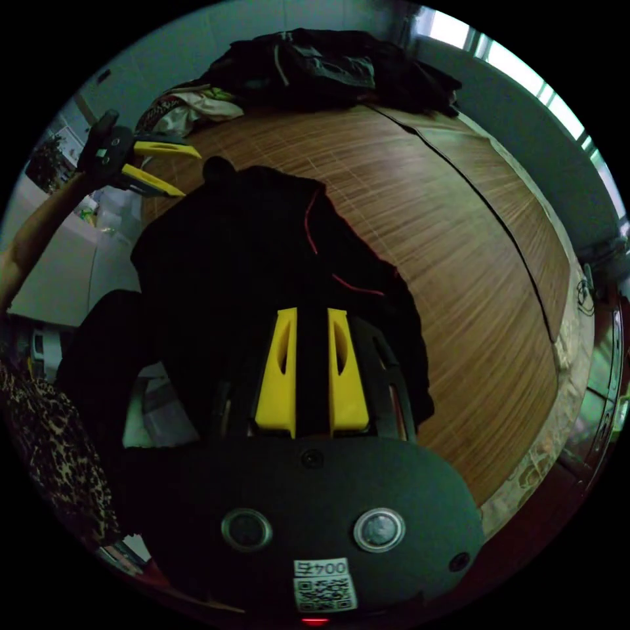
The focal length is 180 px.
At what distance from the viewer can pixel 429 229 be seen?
0.254 metres

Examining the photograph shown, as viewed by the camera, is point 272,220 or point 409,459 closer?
point 409,459

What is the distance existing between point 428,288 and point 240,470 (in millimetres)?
288

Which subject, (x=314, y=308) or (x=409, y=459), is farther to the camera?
(x=314, y=308)

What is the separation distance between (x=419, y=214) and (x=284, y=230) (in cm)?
23.3

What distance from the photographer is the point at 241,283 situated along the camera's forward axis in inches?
9.20

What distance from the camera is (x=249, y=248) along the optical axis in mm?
242

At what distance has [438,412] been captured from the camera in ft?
0.702

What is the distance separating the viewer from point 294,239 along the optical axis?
0.245 metres

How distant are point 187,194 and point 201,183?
0.119 feet

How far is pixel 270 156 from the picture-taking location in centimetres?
27.4

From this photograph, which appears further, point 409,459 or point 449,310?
point 449,310

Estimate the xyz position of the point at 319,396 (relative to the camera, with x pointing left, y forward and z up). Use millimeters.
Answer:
(-3, 213, -96)

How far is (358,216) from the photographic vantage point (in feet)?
0.832

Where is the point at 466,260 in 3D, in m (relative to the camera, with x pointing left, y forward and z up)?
(-0.263, 0.247, 0.103)

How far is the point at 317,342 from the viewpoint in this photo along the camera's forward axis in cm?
22.3

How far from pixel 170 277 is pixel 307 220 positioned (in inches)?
9.27

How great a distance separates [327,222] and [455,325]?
0.818 ft

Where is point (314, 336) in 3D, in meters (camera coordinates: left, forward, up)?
(0.003, 0.224, -0.022)

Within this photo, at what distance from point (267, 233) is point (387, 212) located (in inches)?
7.68

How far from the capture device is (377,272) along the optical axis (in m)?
0.235
